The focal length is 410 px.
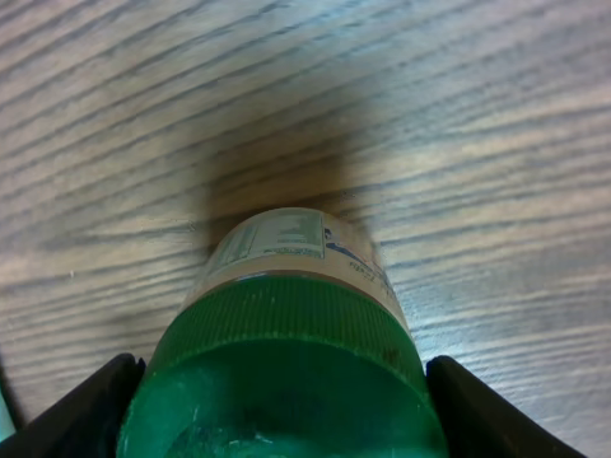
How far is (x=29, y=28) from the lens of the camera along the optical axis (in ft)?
0.433

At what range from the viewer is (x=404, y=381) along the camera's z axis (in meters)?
0.071

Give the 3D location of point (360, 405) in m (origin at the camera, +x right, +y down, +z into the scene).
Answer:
(0.010, 0.031, 0.072)

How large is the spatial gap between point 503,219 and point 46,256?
0.572 ft

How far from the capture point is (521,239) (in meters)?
0.156

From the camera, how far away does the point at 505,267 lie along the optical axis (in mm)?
159

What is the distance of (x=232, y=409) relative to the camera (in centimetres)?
7.3

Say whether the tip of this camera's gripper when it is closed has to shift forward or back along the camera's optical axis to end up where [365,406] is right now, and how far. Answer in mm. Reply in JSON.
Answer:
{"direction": "back", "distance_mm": 23}

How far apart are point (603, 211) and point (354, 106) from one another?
0.328ft

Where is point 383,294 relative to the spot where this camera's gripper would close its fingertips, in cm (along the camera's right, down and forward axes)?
(2.1, -1.9, 0.4)

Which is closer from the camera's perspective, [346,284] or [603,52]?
[346,284]

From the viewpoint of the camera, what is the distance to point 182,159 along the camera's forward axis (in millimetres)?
146

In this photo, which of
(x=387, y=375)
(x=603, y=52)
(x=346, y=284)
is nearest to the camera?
(x=387, y=375)

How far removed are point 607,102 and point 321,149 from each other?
3.86 inches

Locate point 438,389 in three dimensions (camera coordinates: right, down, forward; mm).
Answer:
(27, 33, 86)

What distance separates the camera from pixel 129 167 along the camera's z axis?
146 mm

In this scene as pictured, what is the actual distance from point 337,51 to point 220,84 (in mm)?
40

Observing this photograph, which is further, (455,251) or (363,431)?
(455,251)

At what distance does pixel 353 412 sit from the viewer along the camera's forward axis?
7.3 centimetres

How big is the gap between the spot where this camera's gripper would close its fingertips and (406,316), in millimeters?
83

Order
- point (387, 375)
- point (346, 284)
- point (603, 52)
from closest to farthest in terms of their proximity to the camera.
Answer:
point (387, 375) < point (346, 284) < point (603, 52)

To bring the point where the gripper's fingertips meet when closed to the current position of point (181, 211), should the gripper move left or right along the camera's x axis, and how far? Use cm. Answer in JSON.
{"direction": "left", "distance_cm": 4.3}

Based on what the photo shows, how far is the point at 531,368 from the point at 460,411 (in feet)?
0.396

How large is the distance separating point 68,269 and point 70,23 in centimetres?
8.9

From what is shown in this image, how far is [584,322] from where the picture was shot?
16.7 cm

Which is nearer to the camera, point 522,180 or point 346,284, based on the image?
point 346,284

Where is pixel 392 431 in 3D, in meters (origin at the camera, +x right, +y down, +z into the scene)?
(0.015, 0.036, 0.073)
